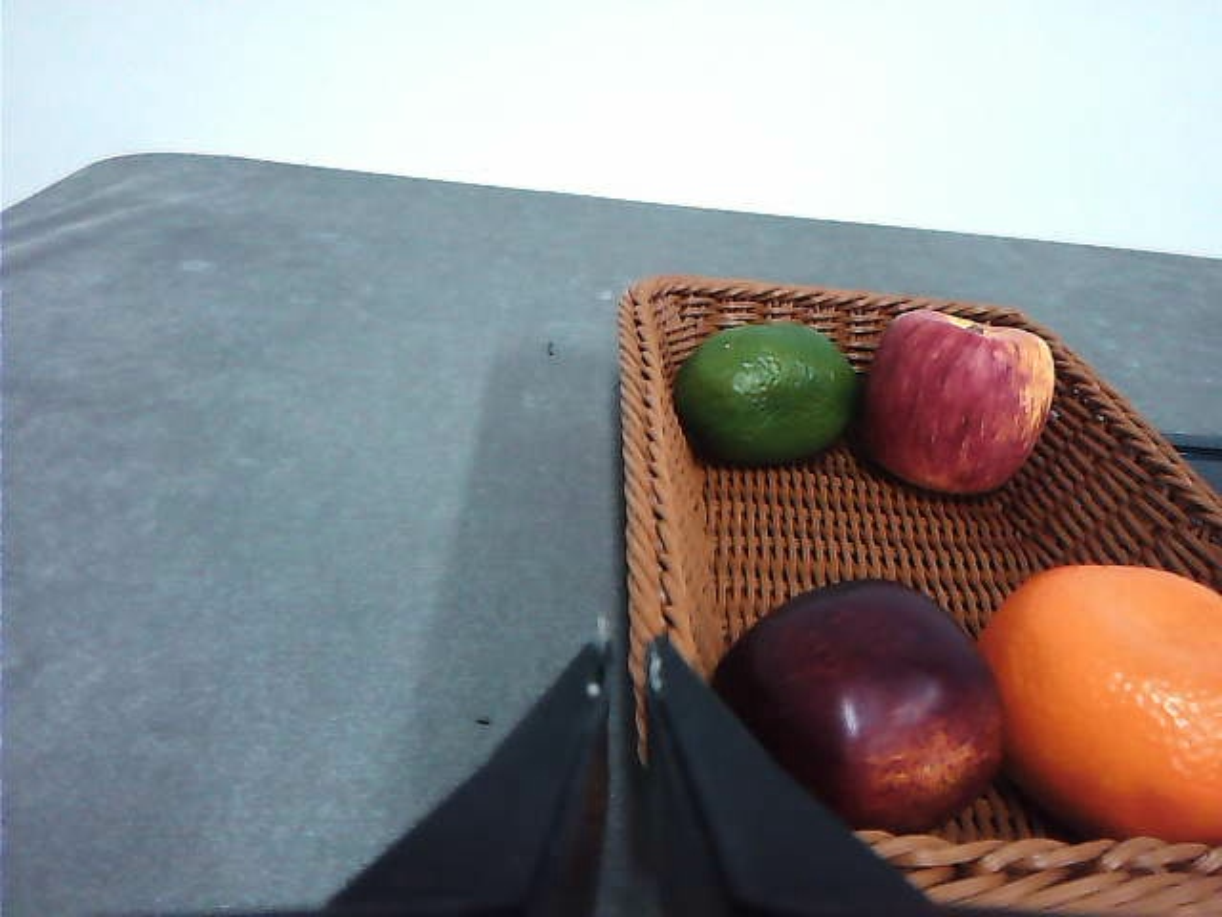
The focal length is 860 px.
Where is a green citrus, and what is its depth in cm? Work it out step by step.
Location: (768, 392)
Edge pixels: (761, 324), (772, 465)
Size in pixels = √((772 - 761)² + (465 - 324)²) = 141 px
Real size ≈ 5.7 cm
Distance from the camera = focal length × real size / size in pixels = 860 × 5.7 / 141 = 34.8 cm
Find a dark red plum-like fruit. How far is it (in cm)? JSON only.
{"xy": [863, 698], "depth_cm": 19.2}
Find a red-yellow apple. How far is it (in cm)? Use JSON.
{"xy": [955, 402], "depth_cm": 32.9}
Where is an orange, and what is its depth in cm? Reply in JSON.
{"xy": [1117, 698], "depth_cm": 20.4}
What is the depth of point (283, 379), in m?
0.412
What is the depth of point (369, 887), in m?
0.071
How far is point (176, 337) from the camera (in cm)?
43.4
